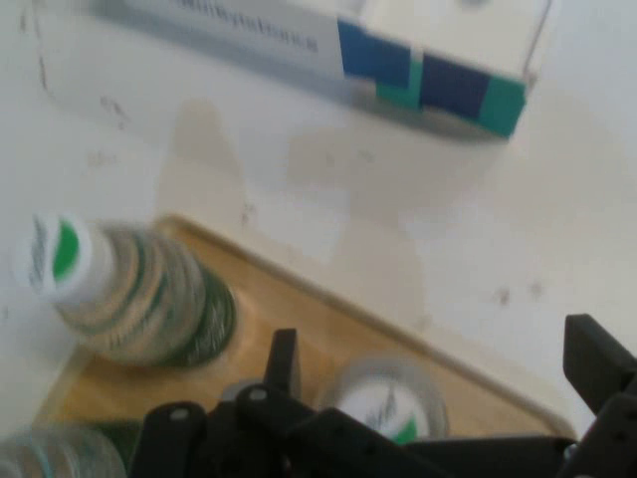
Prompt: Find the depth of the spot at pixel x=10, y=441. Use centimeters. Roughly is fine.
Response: 26 centimeters.

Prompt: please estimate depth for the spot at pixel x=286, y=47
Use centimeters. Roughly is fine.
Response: 41 centimeters.

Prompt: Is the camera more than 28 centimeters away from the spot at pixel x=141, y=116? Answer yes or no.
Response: Yes.

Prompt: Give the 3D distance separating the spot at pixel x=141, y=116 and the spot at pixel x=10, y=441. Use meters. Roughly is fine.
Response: 0.25 meters.

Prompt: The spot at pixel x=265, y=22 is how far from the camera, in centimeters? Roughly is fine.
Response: 39 centimeters.

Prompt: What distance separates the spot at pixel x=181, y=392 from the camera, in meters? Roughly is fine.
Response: 0.39 meters.

